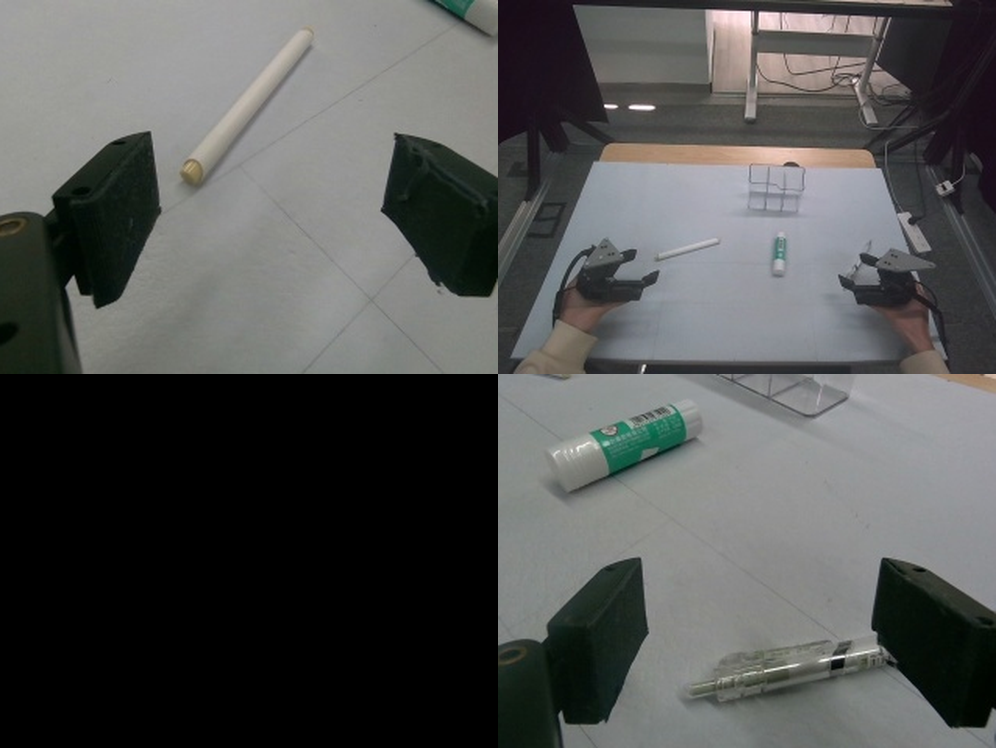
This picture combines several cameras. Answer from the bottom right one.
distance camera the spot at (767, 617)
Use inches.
The spot at (767, 617) sits about 5.9 inches away.
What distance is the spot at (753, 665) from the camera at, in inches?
About 5.0 inches.
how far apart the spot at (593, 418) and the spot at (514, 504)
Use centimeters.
Somewhere around 9.7 centimeters.
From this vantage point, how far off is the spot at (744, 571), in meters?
Estimated at 0.165 meters.
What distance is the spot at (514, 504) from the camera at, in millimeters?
The spot at (514, 504) sits about 182 millimeters away.
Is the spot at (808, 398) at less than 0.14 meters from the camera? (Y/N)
N.
